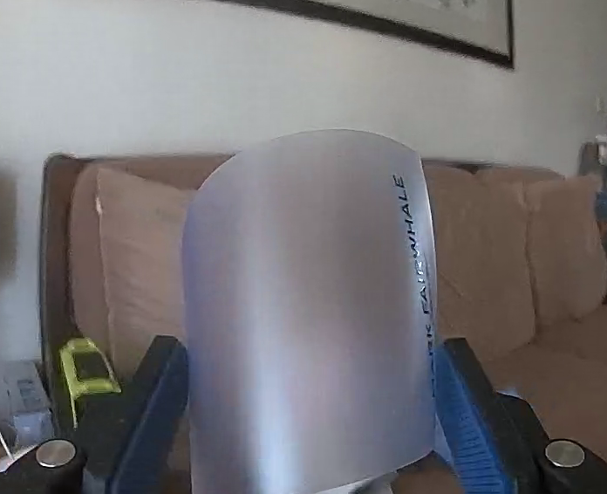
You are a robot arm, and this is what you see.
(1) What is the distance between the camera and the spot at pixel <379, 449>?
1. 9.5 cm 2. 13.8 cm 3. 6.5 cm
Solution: 1
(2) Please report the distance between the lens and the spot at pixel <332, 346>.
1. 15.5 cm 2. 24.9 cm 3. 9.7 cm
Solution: 3
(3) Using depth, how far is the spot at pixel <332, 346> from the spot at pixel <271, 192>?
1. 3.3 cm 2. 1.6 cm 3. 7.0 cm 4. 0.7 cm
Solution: 1
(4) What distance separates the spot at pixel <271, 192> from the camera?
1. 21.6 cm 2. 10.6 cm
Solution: 2
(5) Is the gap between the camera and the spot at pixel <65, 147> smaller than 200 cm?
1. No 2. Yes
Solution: 2
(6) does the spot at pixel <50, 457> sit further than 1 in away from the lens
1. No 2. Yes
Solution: 2
